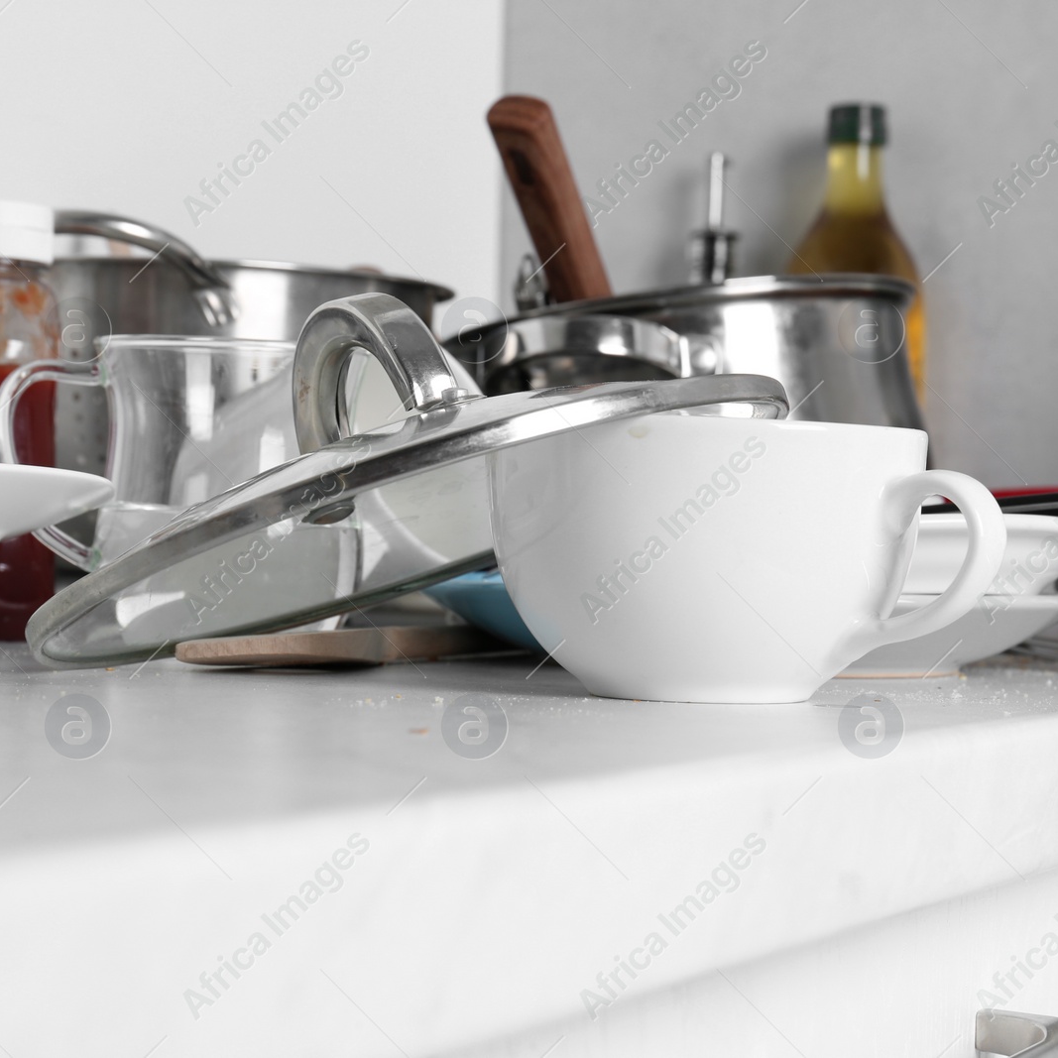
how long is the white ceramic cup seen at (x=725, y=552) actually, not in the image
close to 131 millimeters
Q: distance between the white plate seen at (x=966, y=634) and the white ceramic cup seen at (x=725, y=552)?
That's roughly 155 millimeters.
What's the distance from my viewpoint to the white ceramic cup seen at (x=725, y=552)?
Its depth is about 529 millimeters.
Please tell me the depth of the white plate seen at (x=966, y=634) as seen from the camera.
Its depth is about 658 millimeters.
